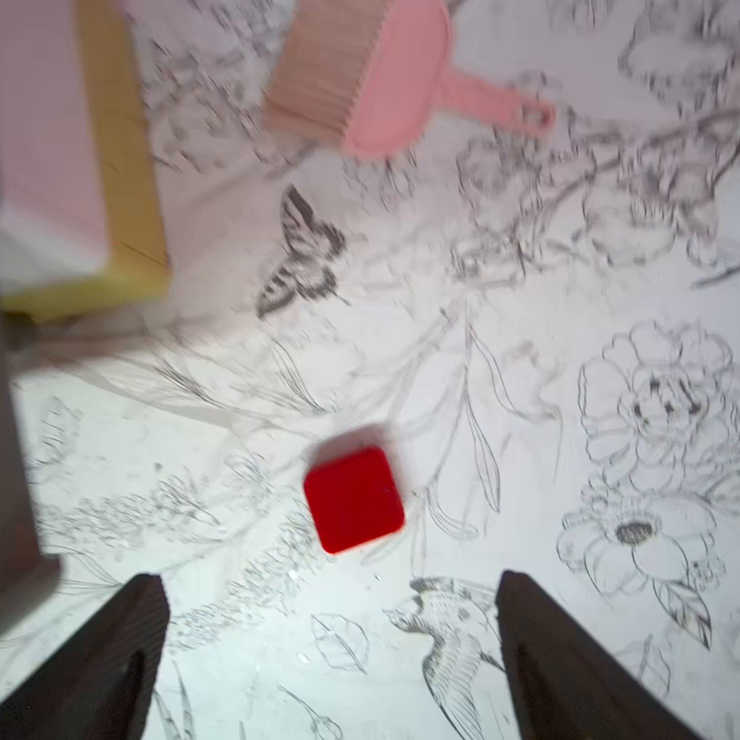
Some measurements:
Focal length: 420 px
<question>How far away from the fingertips is the pink brush at (362, 78)?</question>
<answer>306 mm</answer>
